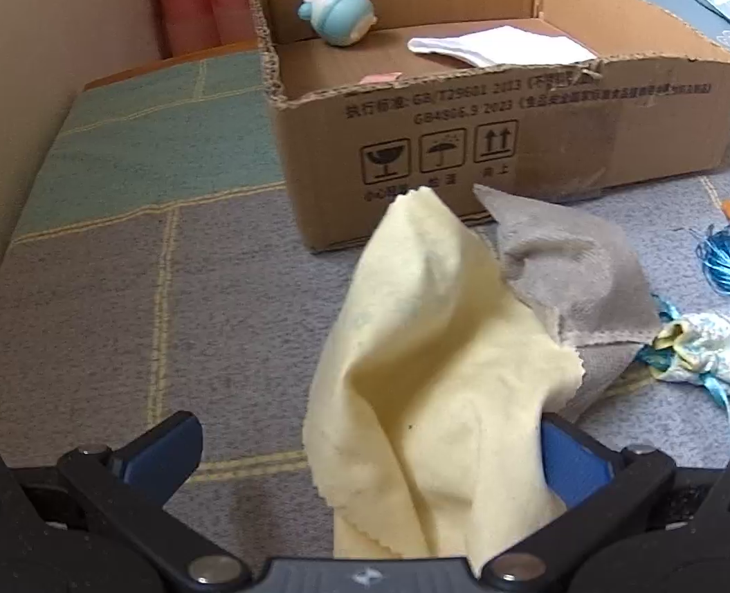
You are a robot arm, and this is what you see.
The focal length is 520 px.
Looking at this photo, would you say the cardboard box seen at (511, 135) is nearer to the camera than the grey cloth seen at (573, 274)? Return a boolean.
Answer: false
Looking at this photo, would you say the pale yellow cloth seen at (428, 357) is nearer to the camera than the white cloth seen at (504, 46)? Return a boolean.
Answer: true
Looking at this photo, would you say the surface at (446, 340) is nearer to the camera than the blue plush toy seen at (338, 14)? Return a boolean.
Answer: true
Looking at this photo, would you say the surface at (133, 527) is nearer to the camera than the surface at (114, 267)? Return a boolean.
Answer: true
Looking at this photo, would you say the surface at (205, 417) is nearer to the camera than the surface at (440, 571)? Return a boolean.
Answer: false
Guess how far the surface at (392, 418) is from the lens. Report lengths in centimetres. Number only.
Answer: 14.9
